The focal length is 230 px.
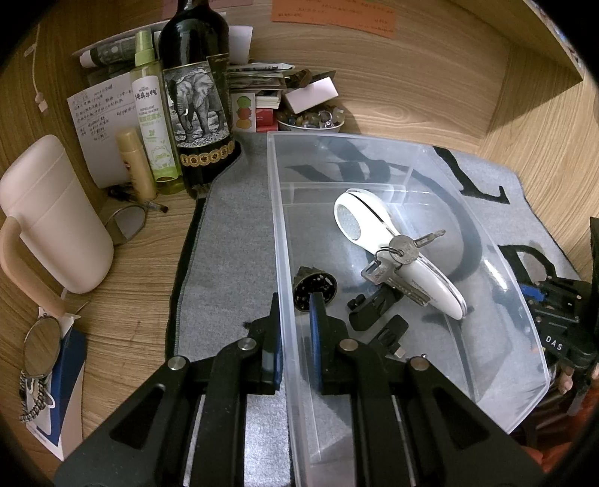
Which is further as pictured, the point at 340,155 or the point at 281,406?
the point at 340,155

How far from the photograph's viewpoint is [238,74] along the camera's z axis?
210 millimetres

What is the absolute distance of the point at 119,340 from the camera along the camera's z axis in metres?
0.142

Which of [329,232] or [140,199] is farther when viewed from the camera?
[140,199]

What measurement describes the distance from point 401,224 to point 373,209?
0.075 meters

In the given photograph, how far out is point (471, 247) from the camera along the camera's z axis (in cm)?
15.1

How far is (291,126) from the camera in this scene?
0.294 m

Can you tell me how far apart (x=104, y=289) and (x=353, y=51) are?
486mm

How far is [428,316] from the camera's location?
169mm

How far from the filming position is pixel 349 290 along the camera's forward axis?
0.183 meters

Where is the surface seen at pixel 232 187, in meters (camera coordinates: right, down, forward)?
(-0.074, -0.061, 0.239)

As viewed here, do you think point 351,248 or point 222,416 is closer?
point 222,416

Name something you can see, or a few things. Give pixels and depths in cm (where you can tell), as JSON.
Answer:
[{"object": "grey lettered mat", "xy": [232, 239], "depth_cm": 20.5}, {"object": "beige mug", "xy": [52, 217]}, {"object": "dark round cap", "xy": [316, 287]}, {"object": "dark wine bottle", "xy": [198, 93], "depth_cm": 16.0}, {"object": "green spray bottle", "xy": [154, 123], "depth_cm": 19.2}, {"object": "clear plastic bin", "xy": [498, 243]}]

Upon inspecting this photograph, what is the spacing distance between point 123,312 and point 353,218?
227 millimetres

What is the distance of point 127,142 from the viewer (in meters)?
0.191

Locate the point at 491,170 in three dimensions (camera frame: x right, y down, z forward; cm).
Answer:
(41.5, -15.6, 35.1)

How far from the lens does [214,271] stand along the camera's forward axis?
184 millimetres

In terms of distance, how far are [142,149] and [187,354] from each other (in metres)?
0.231
